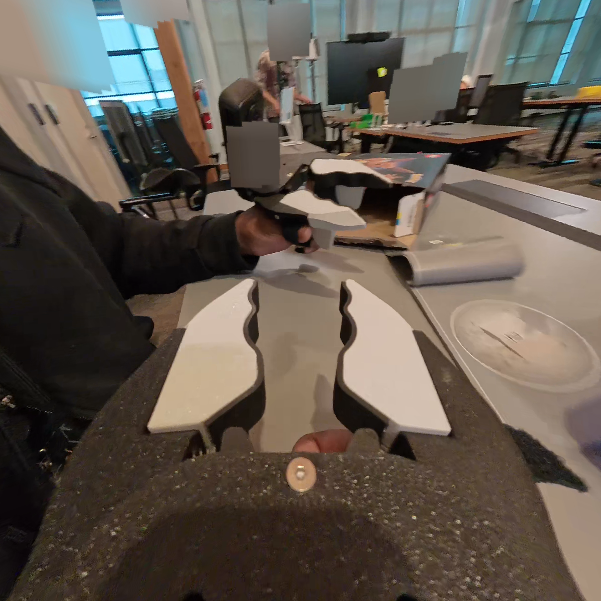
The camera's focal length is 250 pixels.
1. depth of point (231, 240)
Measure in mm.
341
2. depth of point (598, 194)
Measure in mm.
2635
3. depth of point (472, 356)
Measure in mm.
225
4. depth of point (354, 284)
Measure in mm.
120
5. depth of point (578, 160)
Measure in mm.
3596
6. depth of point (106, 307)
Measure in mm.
256
